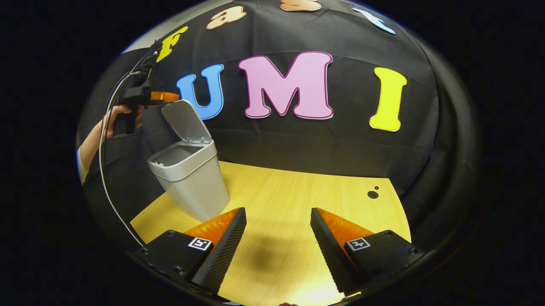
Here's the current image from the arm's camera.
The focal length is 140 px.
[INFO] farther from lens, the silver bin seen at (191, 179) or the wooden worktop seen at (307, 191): wooden worktop
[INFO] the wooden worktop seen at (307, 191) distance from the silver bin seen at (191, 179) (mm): 454
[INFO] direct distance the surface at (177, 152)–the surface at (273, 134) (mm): 429
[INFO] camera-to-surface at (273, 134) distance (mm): 594
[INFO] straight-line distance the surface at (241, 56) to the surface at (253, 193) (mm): 695
